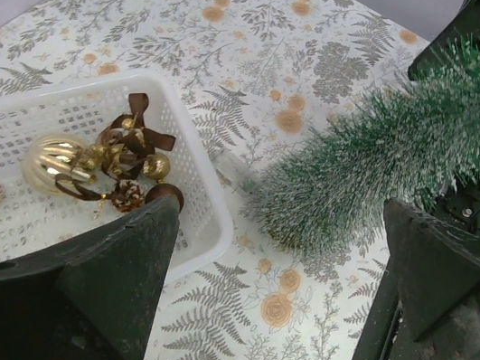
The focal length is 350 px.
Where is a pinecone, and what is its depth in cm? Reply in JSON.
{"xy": [128, 199], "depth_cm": 43.1}
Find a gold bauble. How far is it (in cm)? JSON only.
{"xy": [156, 165], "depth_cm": 46.2}
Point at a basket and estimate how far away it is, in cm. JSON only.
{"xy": [32, 222], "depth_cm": 43.3}
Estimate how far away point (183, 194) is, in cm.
46.3
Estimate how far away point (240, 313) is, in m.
0.442
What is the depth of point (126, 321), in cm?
10.0
